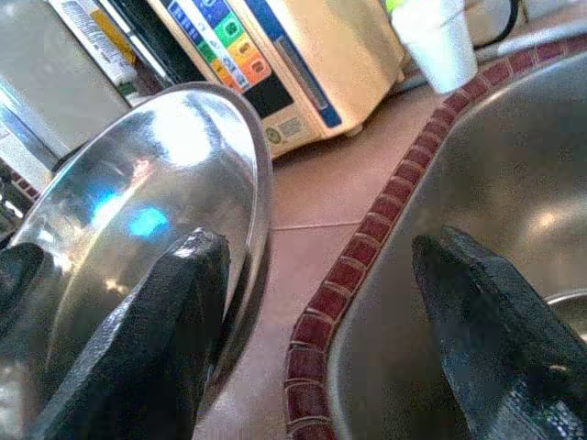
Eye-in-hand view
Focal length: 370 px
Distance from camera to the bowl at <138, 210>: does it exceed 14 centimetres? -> yes
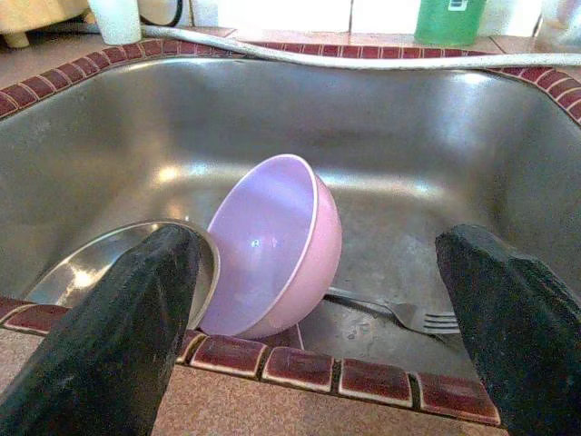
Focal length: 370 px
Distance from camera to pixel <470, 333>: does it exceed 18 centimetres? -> no
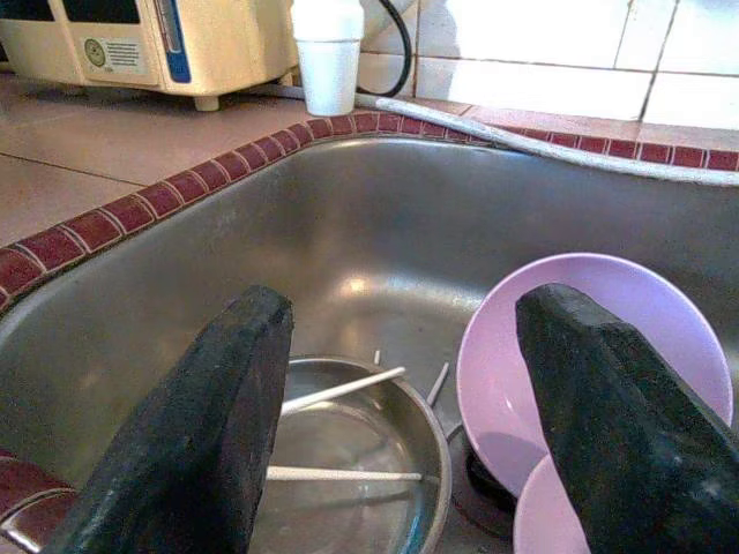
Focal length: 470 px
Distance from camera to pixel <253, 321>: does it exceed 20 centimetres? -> no
